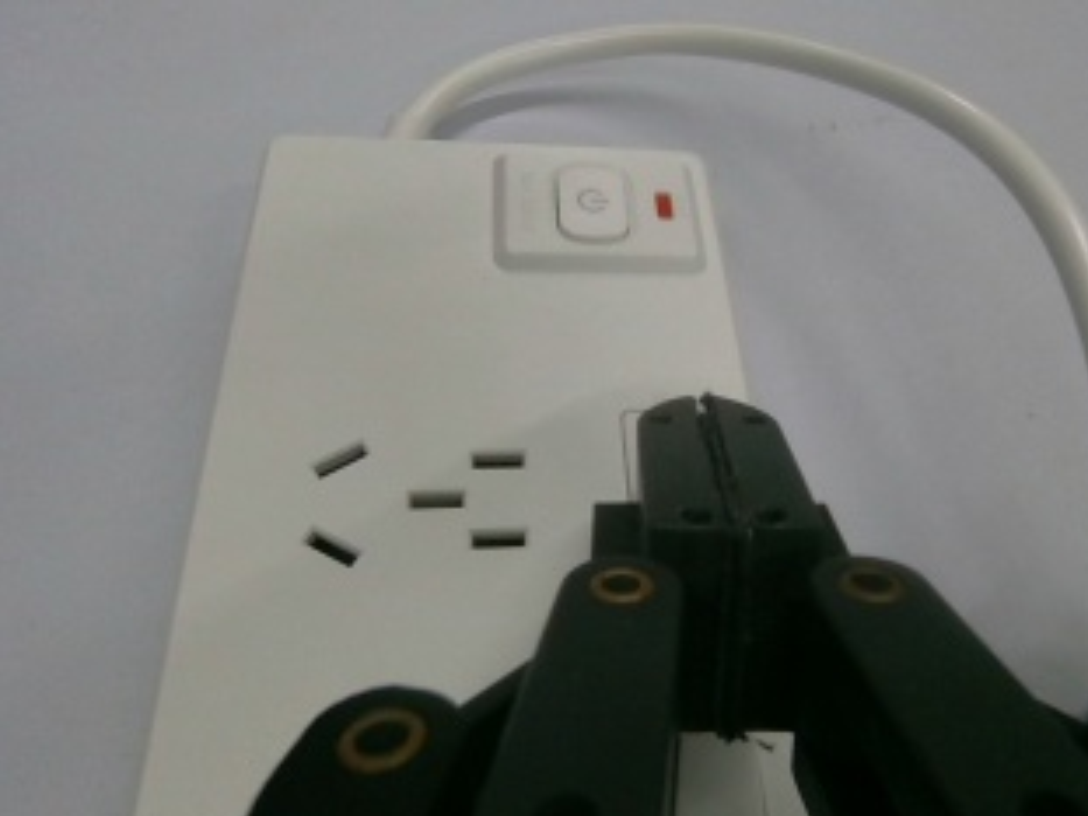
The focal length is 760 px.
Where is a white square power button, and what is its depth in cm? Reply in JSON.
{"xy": [592, 204], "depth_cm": 14.0}
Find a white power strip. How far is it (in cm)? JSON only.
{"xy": [481, 306], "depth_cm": 12.9}
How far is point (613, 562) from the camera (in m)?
0.08
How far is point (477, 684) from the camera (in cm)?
10.0
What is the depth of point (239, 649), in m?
0.10
